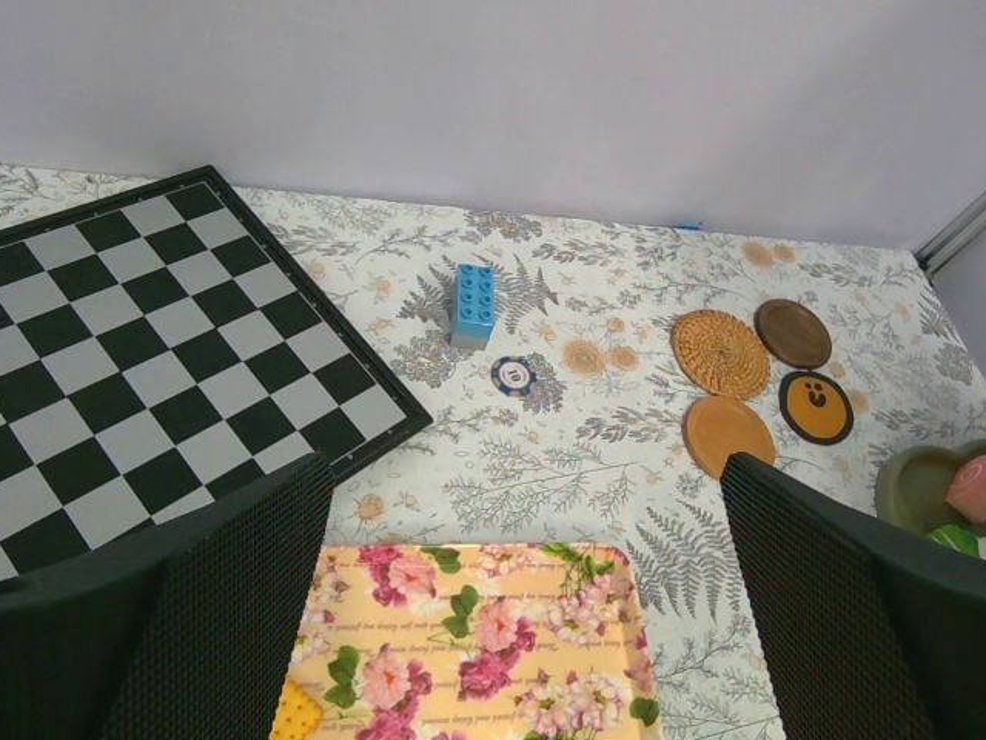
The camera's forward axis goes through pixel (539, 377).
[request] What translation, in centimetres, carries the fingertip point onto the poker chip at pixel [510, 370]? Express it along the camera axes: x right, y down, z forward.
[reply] (-2.3, -2.4, 43.2)
